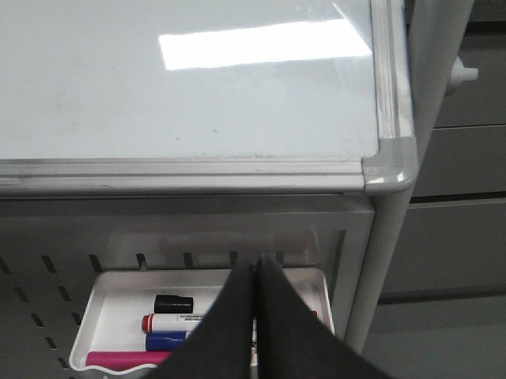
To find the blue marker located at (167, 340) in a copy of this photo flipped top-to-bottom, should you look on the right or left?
Left.
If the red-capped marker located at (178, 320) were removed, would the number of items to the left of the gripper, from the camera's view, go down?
Yes.
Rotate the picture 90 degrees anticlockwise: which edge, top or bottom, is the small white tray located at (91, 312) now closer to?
Bottom.
